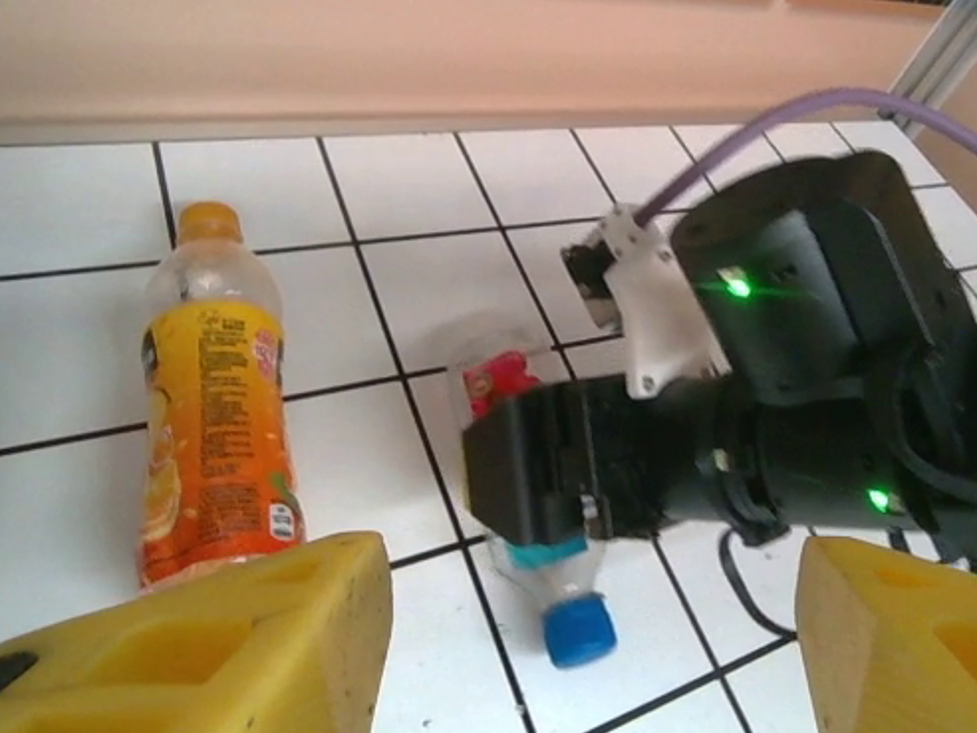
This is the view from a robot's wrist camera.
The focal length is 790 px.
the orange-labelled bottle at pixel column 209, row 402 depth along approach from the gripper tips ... 20 centimetres
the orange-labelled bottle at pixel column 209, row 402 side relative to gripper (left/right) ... left
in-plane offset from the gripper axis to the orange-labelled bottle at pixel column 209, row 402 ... 16 centimetres left, 12 centimetres down
